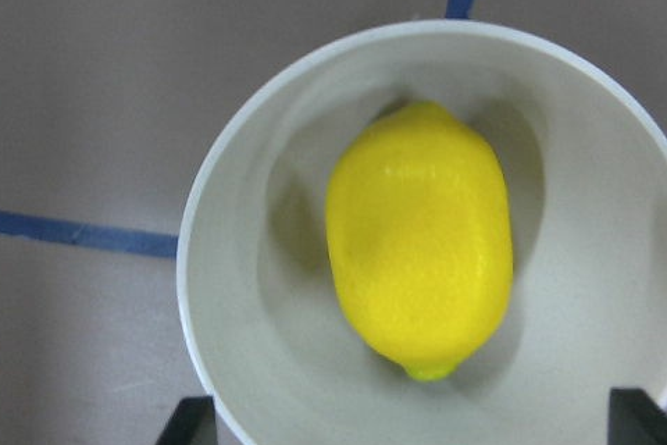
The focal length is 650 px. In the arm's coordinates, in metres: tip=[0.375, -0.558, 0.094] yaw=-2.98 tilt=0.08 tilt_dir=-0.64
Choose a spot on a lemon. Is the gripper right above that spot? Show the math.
Lemon: at (417, 198)
Going straight down, the gripper lands at: (405, 346)
Error right in the image ≈ 0.004 m
Error up in the image ≈ 0.049 m
Image right, in the arm's axes = (cos(yaw), sin(yaw)) = (cos(-2.98), sin(-2.98)) = (-0.987, -0.161)
Image up, in the arm's axes = (-sin(yaw), cos(yaw)) = (0.161, -0.987)
Move = error right × image right + error up × image up = 0.004 × (-0.987, -0.161) + 0.049 × (0.161, -0.987) = (0.004, -0.049) m
Target = tip + move = (0.375, -0.558) + (0.004, -0.049) = (0.379, -0.607) m
Length of the move = √(0.004² + (-0.049)²) = 0.049 m
Lined up (within 0.02 m)? 0.049 ≥ 0.02, so no
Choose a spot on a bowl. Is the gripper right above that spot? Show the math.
Bowl: at (609, 291)
Going straight down, the gripper lands at: (405, 346)
Error right in the image ≈ 0.068 m
Error up in the image ≈ 0.014 m
Image right, in the arm's axes = (cos(yaw), sin(yaw)) = (cos(-2.98), sin(-2.98)) = (-0.987, -0.161)
Image up, in the arm's axes = (-sin(yaw), cos(yaw)) = (0.161, -0.987)
Move = error right × image right + error up × image up = 0.068 × (-0.987, -0.161) + 0.014 × (0.161, -0.987) = (-0.065, -0.025) m
Target = tip + move = (0.375, -0.558) + (-0.065, -0.025) = (0.310, -0.583) m
Length of the move = √((-0.065)² + (-0.025)²) = 0.070 m
Lined up (within 0.02 m)? 0.070 ≥ 0.02, so no
